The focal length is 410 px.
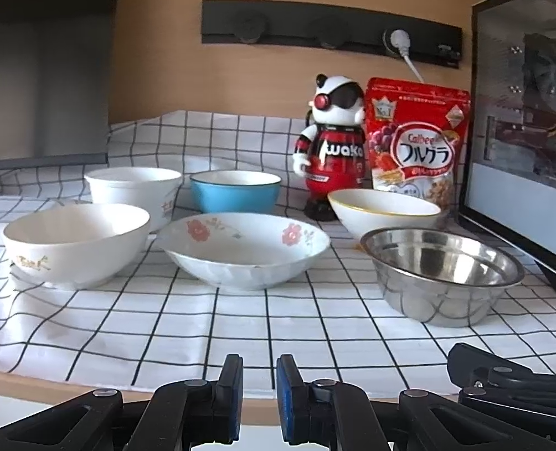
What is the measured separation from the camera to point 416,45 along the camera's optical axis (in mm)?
717

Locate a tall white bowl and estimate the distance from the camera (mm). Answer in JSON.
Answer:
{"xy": [134, 191], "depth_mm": 539}

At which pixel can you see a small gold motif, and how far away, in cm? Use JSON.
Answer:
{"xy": [31, 263], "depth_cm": 34.0}

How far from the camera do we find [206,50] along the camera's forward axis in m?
0.723

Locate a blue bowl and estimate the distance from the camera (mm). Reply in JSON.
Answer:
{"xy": [236, 191], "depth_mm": 578}

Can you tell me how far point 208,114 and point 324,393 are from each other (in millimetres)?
703

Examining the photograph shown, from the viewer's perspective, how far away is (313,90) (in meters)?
0.749

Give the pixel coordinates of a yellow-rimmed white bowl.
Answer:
(386, 213)

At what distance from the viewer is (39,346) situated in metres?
0.273

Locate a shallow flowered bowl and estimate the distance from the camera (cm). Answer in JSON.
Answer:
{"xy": [245, 249], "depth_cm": 51.6}

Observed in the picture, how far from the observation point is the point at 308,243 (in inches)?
19.21

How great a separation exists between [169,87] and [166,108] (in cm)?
4.2

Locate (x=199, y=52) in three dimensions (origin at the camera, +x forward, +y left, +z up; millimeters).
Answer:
(723, 144, 328)

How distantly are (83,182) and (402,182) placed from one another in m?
0.565

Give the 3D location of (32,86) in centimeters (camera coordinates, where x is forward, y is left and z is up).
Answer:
(60.7, 42.3, 25.5)

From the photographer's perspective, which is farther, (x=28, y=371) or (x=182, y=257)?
(x=182, y=257)

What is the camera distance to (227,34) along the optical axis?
2.323 feet

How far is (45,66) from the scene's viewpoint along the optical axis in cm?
60.3

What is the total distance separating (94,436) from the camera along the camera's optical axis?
68mm

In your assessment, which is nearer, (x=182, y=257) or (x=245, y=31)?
(x=182, y=257)

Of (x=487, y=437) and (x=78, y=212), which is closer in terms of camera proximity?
(x=487, y=437)

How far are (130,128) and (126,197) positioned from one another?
24.1 centimetres
